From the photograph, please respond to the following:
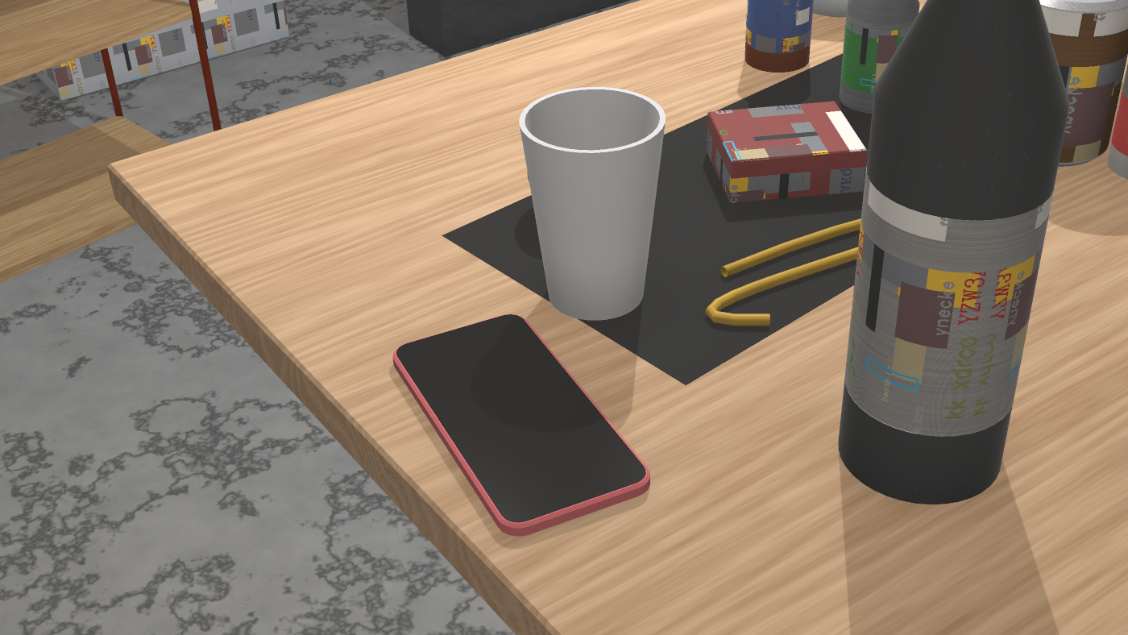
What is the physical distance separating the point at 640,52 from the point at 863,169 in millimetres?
257

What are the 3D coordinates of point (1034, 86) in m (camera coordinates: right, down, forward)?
(0.179, -0.088, 0.533)

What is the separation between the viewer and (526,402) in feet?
2.28

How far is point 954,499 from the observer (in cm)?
63.7

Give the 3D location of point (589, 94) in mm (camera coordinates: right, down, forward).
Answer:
(14, -121, 758)

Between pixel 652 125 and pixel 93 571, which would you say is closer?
pixel 652 125

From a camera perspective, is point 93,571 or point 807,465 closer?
point 807,465

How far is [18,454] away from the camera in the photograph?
167.6 cm

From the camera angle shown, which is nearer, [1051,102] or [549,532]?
[1051,102]

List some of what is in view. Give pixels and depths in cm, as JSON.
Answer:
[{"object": "box", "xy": [785, 151], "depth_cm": 85.8}]

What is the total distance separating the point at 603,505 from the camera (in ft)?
2.10

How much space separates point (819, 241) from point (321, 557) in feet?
2.83

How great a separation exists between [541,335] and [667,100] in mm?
298

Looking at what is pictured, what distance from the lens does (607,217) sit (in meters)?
0.72

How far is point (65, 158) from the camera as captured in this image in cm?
227.0

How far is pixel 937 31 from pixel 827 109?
36.9 cm

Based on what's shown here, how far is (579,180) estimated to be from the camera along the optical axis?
2.322 ft

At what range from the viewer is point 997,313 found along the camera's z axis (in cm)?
58.1
